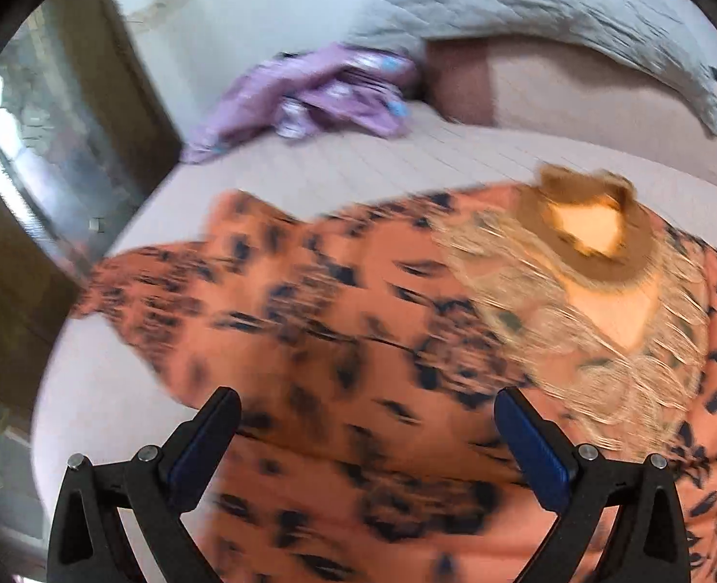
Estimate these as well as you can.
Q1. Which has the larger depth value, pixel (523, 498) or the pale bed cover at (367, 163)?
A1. The pale bed cover at (367, 163)

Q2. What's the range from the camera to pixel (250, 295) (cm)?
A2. About 19.6 cm

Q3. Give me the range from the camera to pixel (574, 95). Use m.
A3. About 0.279 m

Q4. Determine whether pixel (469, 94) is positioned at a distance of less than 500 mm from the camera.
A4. Yes

